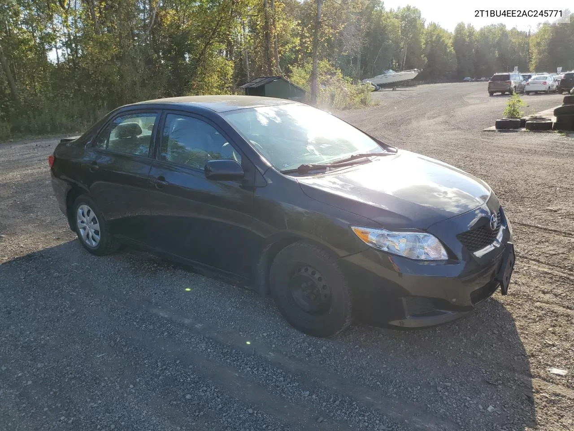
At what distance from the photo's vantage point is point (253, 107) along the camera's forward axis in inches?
168

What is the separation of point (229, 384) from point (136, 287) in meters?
1.83

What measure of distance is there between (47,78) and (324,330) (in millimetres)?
20712

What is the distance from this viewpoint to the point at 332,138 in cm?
429

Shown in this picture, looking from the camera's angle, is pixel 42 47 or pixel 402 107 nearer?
pixel 42 47

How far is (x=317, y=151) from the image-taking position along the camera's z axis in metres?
3.99

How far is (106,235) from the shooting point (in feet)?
16.2

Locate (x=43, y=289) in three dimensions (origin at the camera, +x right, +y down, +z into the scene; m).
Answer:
(-2.37, 0.72, 4.43)

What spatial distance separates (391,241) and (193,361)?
163 centimetres

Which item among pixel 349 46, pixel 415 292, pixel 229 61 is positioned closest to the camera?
pixel 415 292

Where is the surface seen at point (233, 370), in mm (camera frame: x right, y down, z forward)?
(-370, 1068, 3135)

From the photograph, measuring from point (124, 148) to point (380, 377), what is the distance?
329 cm

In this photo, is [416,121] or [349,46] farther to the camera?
[349,46]

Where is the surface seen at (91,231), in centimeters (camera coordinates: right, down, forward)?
(-220, 18, 511)

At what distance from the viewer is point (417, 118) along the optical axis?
20.7 m

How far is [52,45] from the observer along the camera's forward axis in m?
19.9

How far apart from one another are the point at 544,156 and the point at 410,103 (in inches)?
868

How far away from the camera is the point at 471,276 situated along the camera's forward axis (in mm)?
3014

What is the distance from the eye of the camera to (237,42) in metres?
28.6

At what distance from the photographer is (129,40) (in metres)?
21.0

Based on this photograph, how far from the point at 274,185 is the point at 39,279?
2863 millimetres

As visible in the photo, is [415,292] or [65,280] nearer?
[415,292]

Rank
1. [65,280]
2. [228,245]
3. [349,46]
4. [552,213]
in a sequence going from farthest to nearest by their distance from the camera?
1. [349,46]
2. [552,213]
3. [65,280]
4. [228,245]
